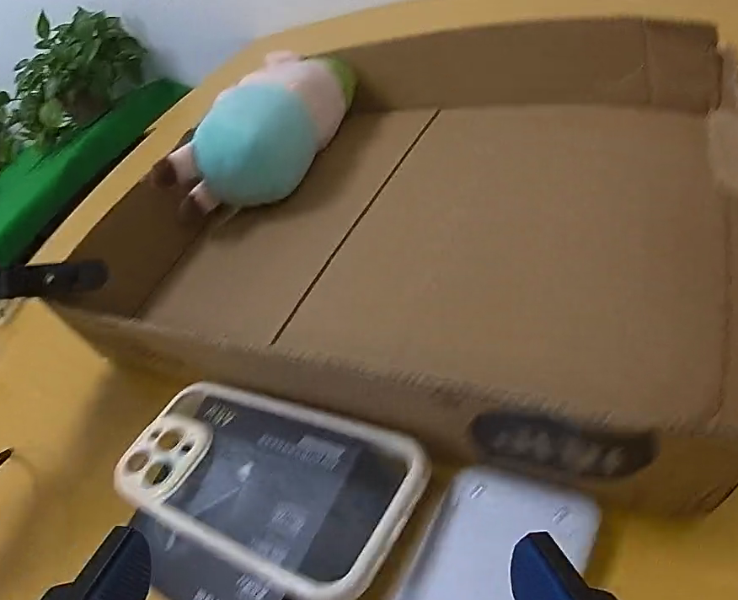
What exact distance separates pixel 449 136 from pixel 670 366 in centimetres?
28.9

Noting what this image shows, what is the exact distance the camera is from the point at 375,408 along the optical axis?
0.721 ft

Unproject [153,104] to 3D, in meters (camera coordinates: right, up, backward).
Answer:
(-0.599, 0.588, -1.341)

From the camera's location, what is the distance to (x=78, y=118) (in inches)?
48.65

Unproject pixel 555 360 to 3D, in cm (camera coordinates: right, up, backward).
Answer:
(9.8, -2.9, -25.9)

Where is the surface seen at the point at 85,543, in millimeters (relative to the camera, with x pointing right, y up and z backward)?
(-189, -157, -281)

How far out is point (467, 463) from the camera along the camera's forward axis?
8.83 inches

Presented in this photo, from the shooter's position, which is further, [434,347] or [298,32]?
[298,32]

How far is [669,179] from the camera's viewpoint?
31.9 centimetres

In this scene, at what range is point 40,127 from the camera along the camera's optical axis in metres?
1.181

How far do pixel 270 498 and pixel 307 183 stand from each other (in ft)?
1.080

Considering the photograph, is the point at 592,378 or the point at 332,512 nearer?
the point at 332,512

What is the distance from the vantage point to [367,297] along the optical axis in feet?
1.120

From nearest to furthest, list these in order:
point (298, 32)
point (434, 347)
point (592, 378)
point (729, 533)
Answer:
point (729, 533) → point (592, 378) → point (434, 347) → point (298, 32)

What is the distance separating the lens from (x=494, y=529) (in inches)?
7.51

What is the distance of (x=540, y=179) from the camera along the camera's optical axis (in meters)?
0.365

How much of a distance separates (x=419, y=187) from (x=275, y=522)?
0.287 m

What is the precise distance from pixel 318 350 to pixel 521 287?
0.130m

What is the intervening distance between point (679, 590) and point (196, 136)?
1.531 ft

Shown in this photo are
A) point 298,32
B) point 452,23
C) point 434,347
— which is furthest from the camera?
point 298,32

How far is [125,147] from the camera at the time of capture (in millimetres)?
1292

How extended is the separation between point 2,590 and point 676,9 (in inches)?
39.06

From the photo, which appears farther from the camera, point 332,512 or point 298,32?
point 298,32
